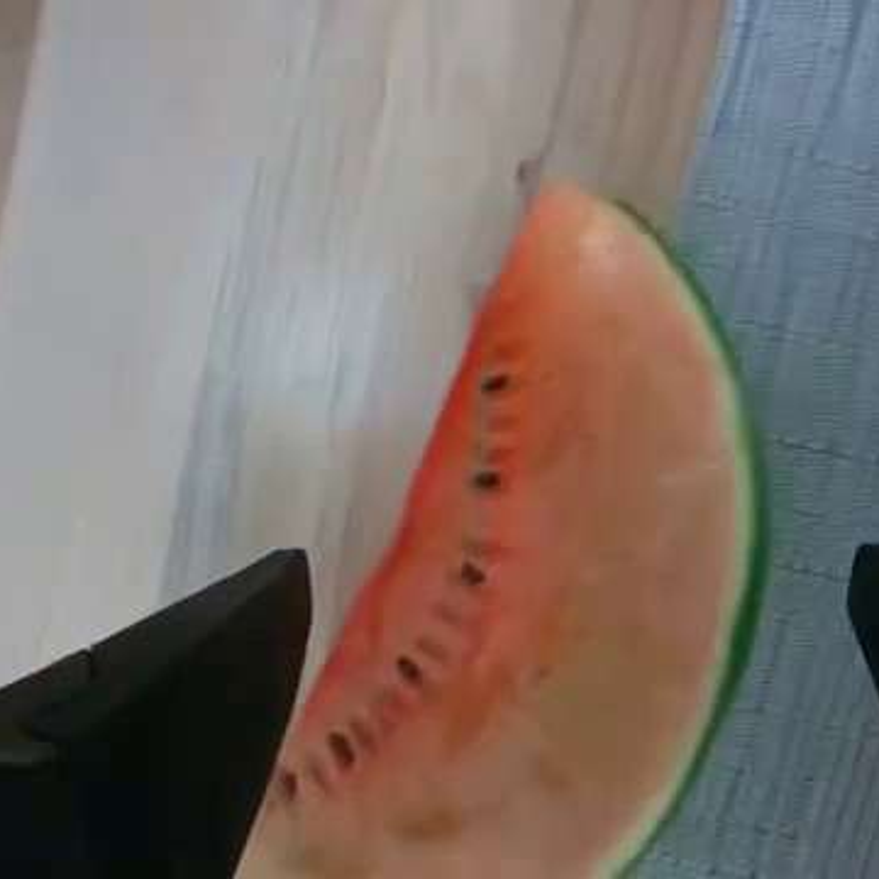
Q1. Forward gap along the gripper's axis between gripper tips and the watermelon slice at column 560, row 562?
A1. Approx. 1.6 centimeters.

